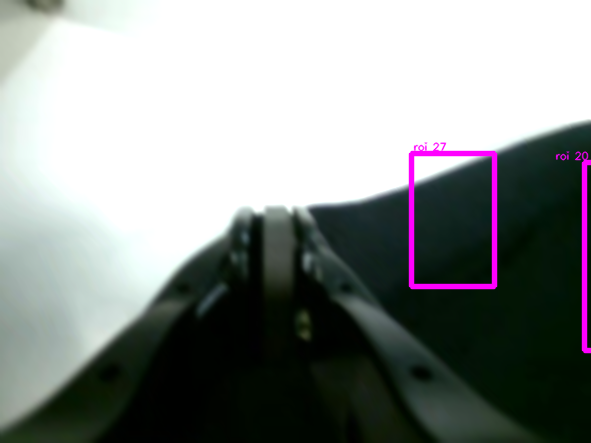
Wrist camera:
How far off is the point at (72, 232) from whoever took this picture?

Around 21.4 centimeters.

